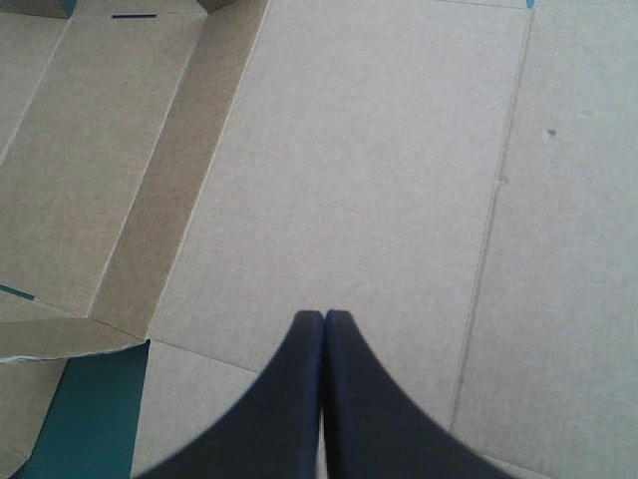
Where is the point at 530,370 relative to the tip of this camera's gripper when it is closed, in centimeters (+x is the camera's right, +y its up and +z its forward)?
(11.0, -4.8, 13.7)

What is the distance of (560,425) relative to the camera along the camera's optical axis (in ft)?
0.807

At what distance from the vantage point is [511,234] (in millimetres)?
287

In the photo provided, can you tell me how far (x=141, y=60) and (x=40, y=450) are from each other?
1.051ft

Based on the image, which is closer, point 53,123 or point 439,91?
point 439,91

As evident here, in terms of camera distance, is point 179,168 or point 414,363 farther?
point 179,168

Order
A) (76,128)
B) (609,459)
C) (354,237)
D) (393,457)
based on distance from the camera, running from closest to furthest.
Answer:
(393,457) → (609,459) → (354,237) → (76,128)

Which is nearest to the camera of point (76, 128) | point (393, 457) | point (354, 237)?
point (393, 457)

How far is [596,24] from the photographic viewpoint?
31.4cm

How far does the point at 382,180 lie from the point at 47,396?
0.276 meters

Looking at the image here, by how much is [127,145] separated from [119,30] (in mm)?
133

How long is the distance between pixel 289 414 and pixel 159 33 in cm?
44.7

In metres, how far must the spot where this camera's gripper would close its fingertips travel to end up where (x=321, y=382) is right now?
0.024

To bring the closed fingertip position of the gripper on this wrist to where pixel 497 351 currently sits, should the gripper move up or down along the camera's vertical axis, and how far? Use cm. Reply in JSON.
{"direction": "down", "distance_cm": 4.1}

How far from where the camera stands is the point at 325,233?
0.328 meters

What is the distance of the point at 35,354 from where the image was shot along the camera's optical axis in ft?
0.884

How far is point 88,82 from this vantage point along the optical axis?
46.1 centimetres

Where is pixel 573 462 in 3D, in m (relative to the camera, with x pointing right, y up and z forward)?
(0.123, -0.118, 0.238)

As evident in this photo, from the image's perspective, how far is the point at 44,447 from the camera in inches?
13.14

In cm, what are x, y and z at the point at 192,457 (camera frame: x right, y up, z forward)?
(-1.6, -3.0, 6.3)

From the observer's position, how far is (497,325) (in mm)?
272

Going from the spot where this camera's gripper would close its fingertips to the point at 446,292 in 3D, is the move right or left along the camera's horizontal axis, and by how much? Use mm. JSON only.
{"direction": "right", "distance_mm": 73}

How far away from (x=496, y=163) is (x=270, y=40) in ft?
0.700

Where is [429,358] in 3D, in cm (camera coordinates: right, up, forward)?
(6.2, -8.0, 27.8)

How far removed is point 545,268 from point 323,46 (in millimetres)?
232

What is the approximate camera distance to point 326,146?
353 millimetres

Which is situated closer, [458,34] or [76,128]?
[458,34]
